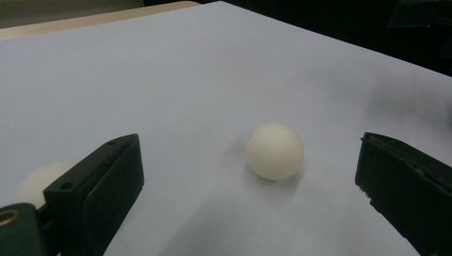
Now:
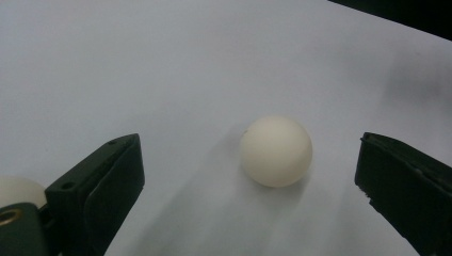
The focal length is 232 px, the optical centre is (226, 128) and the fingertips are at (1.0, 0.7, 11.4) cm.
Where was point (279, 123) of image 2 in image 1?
[279, 128]
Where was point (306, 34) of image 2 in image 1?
[299, 62]
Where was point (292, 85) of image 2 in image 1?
[288, 103]
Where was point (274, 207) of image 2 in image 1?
[275, 198]
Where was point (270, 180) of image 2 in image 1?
[271, 173]
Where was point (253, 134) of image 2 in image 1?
[257, 137]
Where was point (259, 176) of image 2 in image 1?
[262, 170]
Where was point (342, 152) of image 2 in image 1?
[331, 156]
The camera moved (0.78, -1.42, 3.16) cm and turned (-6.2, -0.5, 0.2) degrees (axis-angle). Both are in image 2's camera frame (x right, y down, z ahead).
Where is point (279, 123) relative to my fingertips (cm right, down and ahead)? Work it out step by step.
In image 1: (279, 128)
Lens distortion: small
Without the rotation = (279, 128) rotated by (6.2, 0.5, -0.2) degrees = (281, 103)
Disparity in y = 103 - 123 = -20 px
Pixels from centre = 103 - 128 = -25 px
Depth = (focal length * move down - pixels from centre * move ahead) / disparity = (232 * (-1.42) - (-25) * 3.16) / (-20) = (-329.44 - (-79)) / (-20) = -250.44 / (-20) = 12.5 cm
Right of the camera = (x - centre x) * depth / focal length = (279 - 226) * 12.5 / 232 = 2.9 cm
Down from the camera = (y - centre y) * depth / focal length = (123 - 128) * 12.5 / 232 = -0.3 cm
From the fingertips = (right, down, depth) - fingertips = (2.9, -0.3, 12.5) - (1.0, 0.7, 11.4) = (1.9, -1.0, 1.1) cm
Between the fingers? maybe
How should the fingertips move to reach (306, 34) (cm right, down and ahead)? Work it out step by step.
In image 1: (299, 62)
Lens distortion: small
Without the rotation = (299, 62) rotated by (6.2, 0.5, -0.2) degrees = (304, 33)
Disparity in x = 304 - 306 = -2 px, too small to triangulate
Depth by eye ≈ 28.4 cm
Right of the camera = (x - centre x) * depth / focal length = (306 - 226) * 28.4 / 232 = 9.8 cm
Down from the camera = (y - centre y) * depth / focal length = (34 - 128) * 28.4 / 232 = -11.5 cm
From the fingertips = (right, down, depth) - fingertips = (9.8, -11.5, 28.4) - (1.0, 0.7, 11.4) = (8.8, -12.2, 17.0) cm
Between the fingers? no
